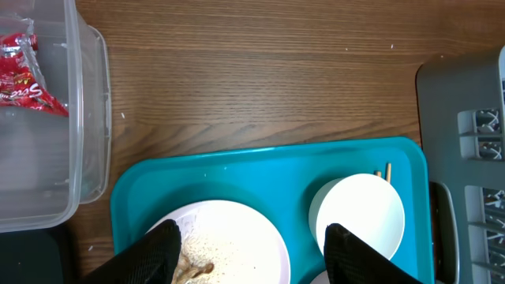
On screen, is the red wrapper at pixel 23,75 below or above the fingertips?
Above.
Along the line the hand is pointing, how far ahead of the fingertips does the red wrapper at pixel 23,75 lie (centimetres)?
15.8 centimetres.
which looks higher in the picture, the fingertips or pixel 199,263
The fingertips.
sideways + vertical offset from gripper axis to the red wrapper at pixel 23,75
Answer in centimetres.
Left by 20.4 centimetres / up by 2.7 centimetres.
